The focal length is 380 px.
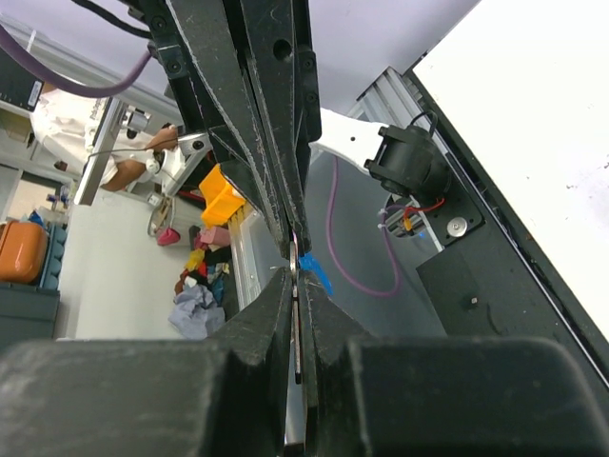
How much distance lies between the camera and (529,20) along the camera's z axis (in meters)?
0.545

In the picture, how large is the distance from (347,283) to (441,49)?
44.5cm

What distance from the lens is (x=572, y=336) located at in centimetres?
40.4

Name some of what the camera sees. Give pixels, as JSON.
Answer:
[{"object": "flat silver key", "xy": [297, 319]}]

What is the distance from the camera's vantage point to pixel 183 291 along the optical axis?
2.444 meters

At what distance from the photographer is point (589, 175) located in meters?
0.434

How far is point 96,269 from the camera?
2.295 m

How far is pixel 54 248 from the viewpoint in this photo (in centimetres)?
220.8

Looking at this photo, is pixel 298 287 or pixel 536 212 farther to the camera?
pixel 536 212

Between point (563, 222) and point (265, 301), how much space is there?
1.529 feet

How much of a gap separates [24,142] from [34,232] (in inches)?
31.09

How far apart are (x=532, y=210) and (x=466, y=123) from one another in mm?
179

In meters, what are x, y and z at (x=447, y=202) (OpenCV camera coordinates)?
(0.217, -0.037, 0.558)

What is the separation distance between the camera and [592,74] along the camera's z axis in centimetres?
46.2

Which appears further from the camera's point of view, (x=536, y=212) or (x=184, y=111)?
(x=536, y=212)

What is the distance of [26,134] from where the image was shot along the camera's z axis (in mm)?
2440

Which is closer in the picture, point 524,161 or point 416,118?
point 524,161

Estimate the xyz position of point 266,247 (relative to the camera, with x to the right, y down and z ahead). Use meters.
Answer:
(-0.084, 0.047, 0.891)
